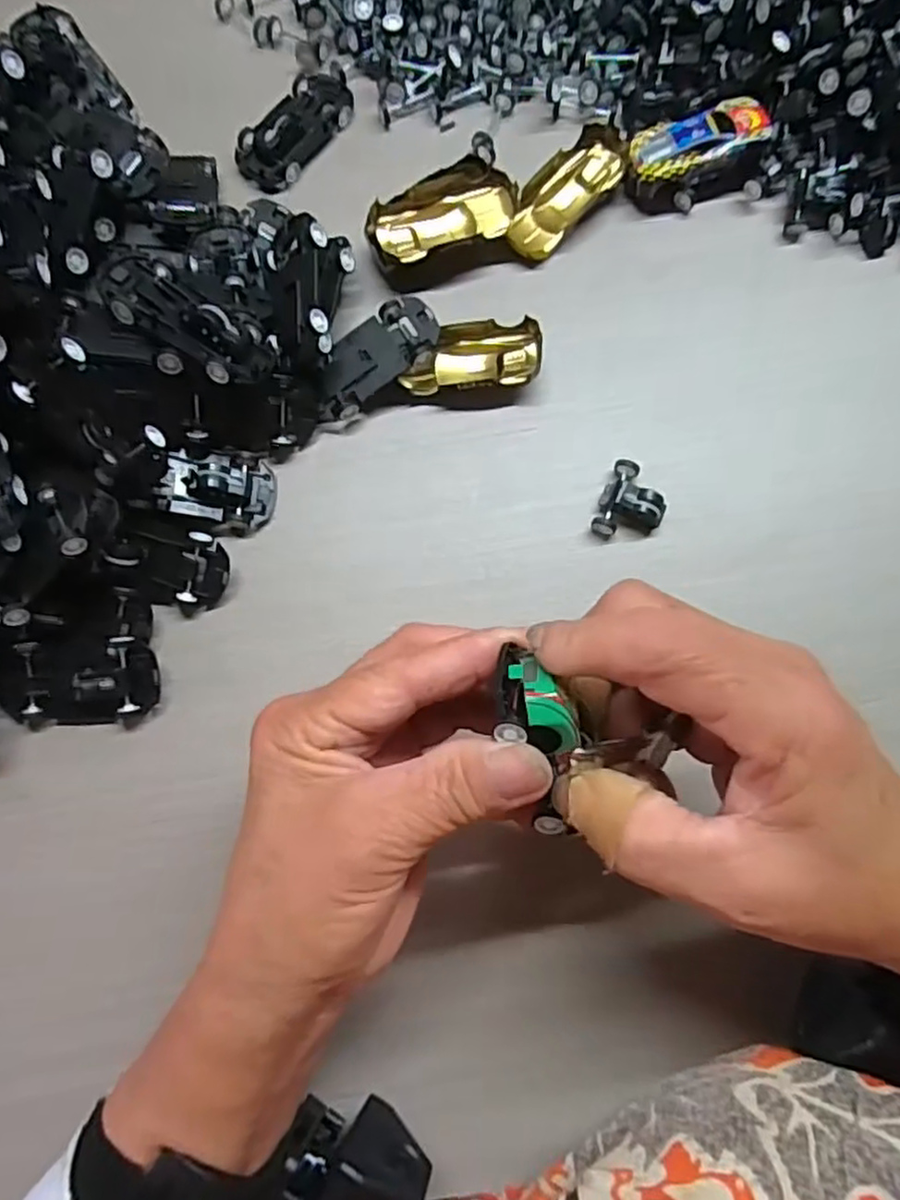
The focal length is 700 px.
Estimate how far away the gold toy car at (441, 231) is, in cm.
31.6
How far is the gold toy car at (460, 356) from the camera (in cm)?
30.5
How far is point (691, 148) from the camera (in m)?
0.305
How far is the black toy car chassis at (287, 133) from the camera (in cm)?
33.2
